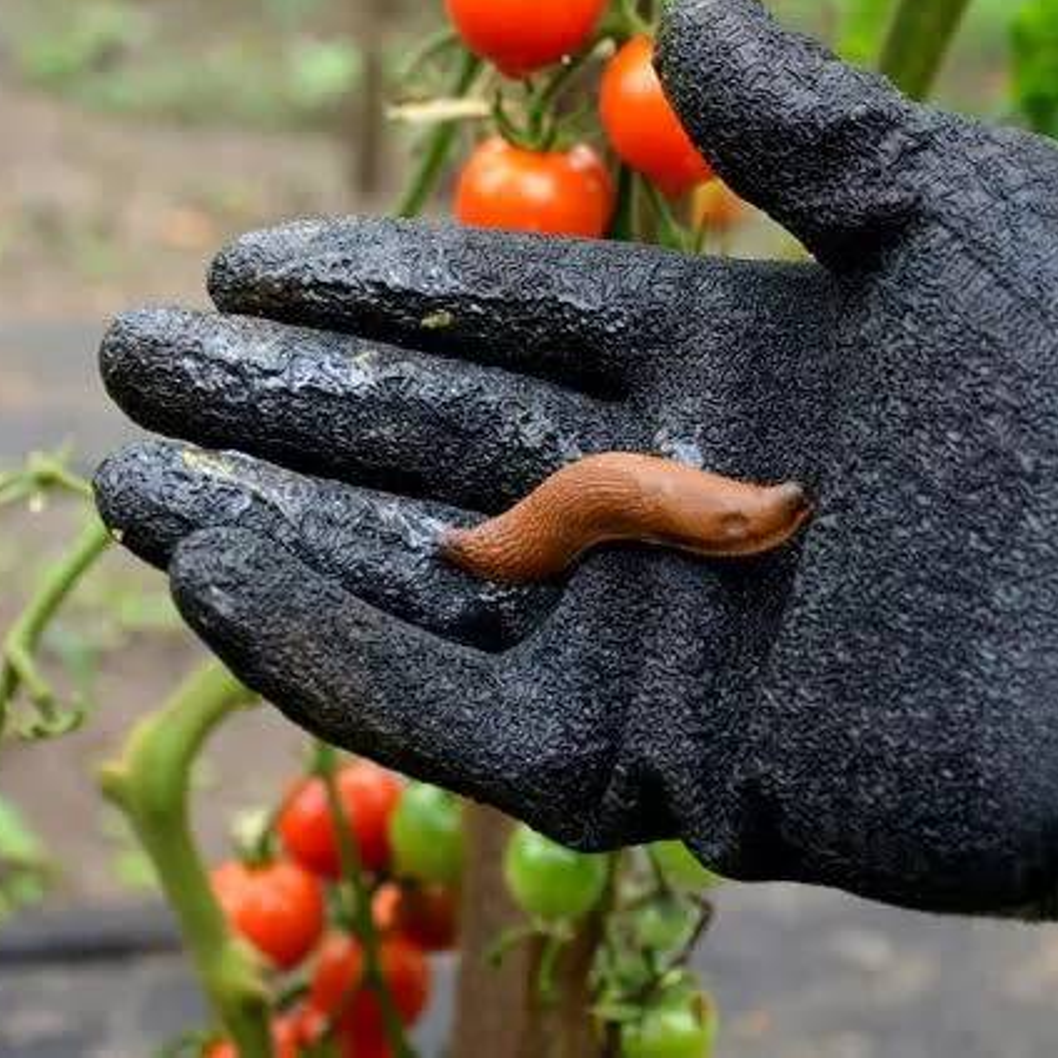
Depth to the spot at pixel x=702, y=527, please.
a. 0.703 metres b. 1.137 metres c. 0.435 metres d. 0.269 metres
a.
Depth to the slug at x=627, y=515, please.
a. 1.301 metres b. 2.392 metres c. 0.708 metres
c.
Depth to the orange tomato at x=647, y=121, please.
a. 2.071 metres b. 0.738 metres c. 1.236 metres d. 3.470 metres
b.
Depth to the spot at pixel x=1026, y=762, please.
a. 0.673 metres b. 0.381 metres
a.
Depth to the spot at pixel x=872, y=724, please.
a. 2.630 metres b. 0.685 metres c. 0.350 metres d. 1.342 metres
b.
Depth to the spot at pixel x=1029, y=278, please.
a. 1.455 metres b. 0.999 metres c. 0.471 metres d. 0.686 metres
d.
